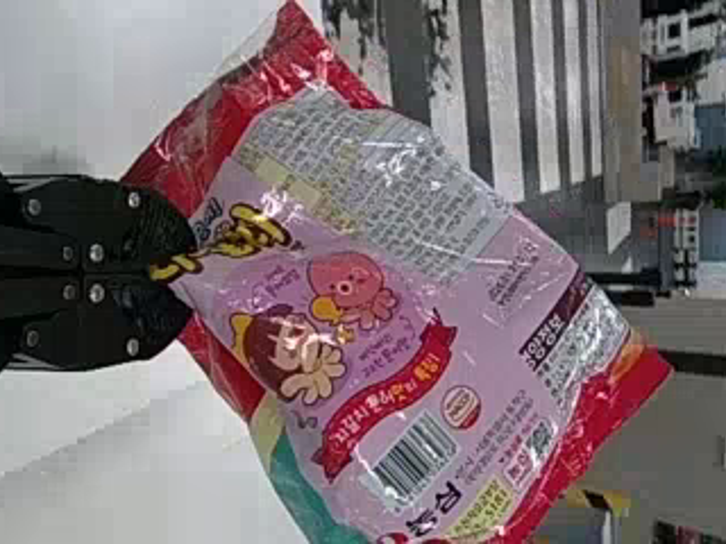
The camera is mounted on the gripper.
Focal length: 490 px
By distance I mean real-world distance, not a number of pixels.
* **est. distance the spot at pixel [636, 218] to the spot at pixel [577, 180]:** 4.19 m
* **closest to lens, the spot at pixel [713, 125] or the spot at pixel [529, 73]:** the spot at pixel [529, 73]
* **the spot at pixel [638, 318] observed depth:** 2.21 m
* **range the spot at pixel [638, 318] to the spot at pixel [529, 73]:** 2.03 m
